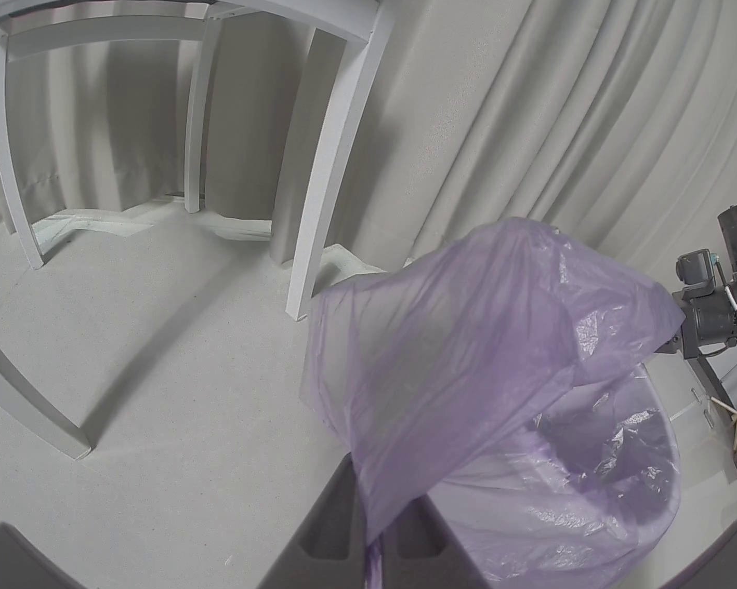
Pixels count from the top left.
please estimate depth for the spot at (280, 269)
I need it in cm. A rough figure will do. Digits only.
47
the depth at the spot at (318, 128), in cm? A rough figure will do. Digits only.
35
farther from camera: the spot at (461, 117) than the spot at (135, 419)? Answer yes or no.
yes
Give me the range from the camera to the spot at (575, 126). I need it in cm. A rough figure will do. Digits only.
34
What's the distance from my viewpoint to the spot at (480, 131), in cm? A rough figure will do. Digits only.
41
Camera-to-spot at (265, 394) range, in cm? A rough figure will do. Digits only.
30
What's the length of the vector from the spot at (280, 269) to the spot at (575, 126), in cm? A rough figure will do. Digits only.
57
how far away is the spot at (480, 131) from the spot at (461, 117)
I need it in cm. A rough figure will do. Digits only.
8
